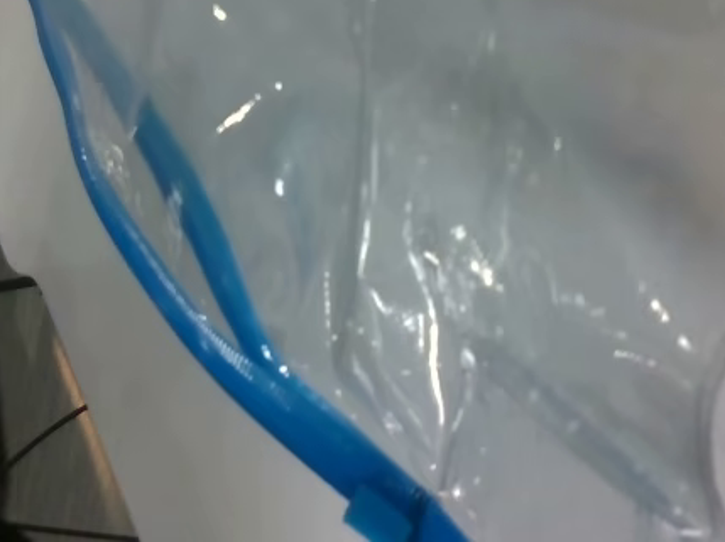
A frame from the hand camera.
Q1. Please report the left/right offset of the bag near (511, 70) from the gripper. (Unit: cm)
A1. Something like 3.2 cm right.

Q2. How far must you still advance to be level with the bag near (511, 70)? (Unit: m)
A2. Estimated 0.106 m.

